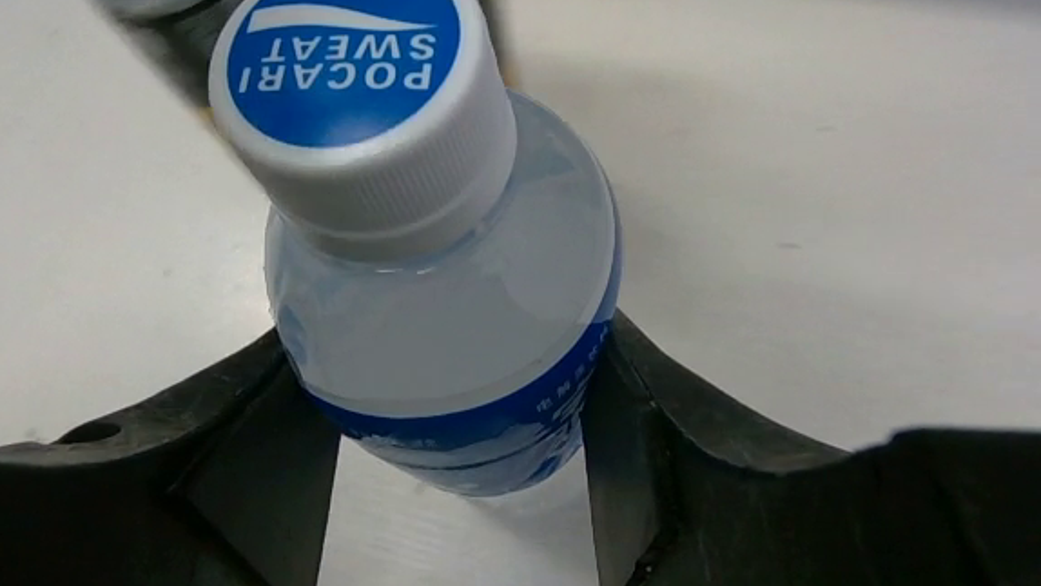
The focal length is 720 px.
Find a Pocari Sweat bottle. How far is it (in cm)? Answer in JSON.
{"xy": [445, 240], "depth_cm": 8.3}
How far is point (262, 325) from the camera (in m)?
0.30
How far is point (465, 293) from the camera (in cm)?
9.1
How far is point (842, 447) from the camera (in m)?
0.26
